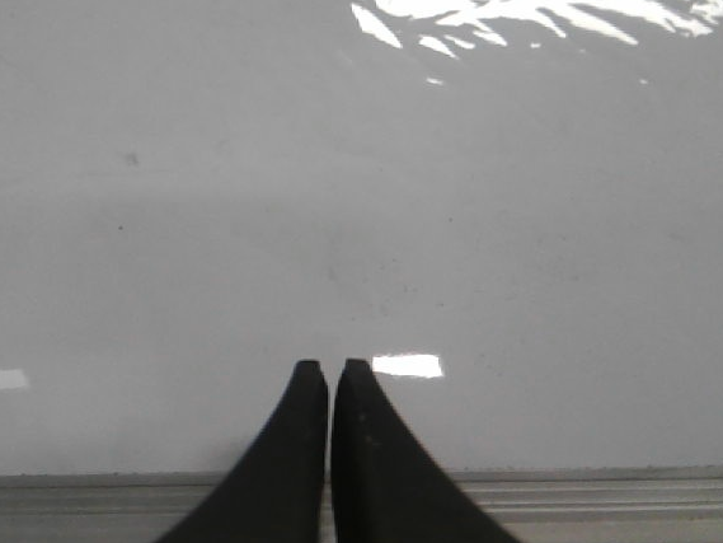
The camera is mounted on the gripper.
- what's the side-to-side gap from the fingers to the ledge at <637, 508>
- Approximately 72 millimetres right.
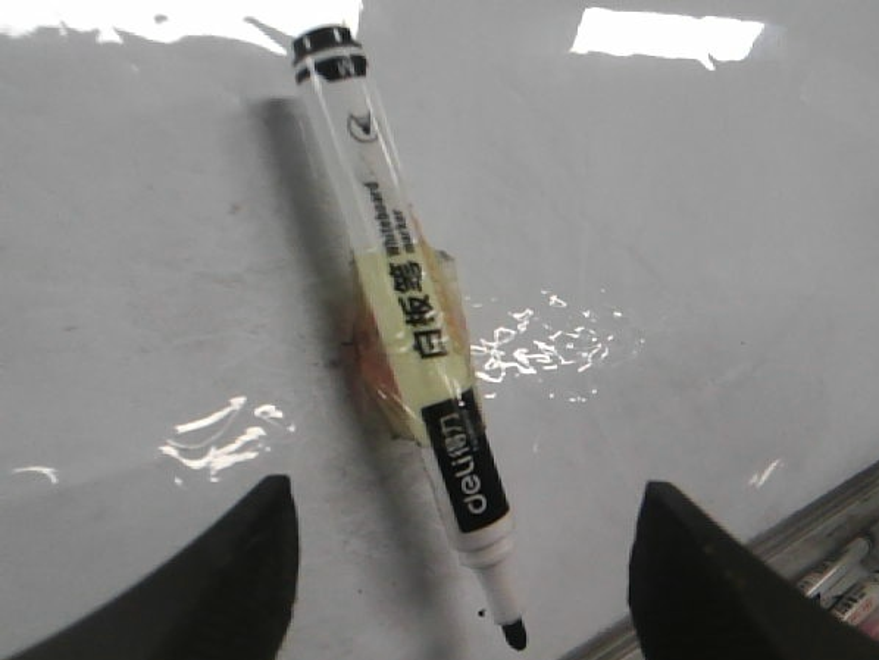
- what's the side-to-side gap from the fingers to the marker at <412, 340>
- Approximately 11 millimetres left.
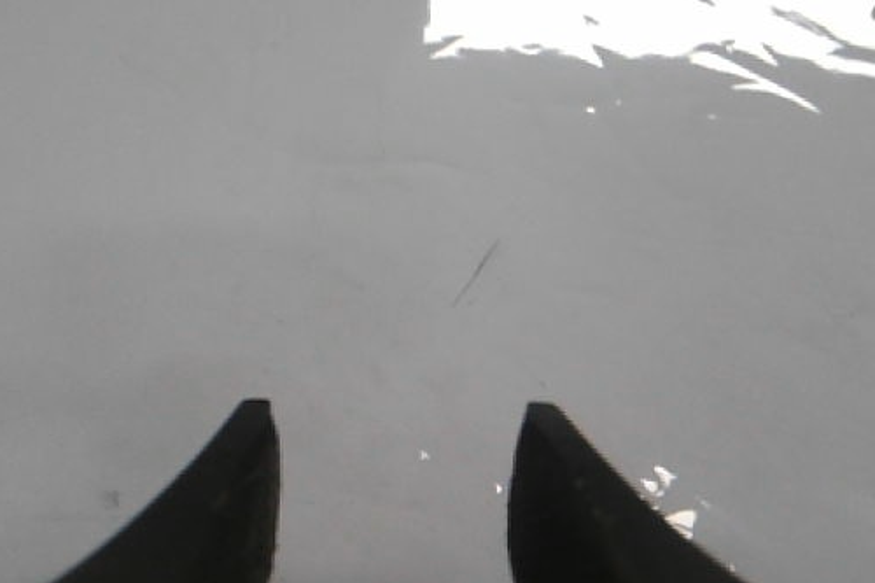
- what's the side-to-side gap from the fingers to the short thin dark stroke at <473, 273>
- Approximately 17 millimetres right.
